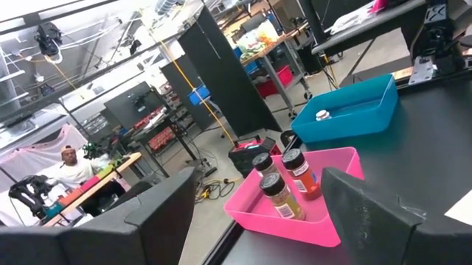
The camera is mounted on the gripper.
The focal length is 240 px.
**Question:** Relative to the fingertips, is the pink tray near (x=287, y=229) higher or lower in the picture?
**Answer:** lower

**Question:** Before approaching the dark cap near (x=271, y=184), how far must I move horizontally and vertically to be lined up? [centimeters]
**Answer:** right 4.8, down 17.5

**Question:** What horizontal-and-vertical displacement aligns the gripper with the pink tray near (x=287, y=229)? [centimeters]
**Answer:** right 7.6, down 24.1

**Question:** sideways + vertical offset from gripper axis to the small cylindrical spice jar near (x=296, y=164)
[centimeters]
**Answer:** right 10.1, down 15.8

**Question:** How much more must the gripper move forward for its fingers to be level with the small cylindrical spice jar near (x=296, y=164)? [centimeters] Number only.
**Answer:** 32.2

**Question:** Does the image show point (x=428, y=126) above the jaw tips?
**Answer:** yes

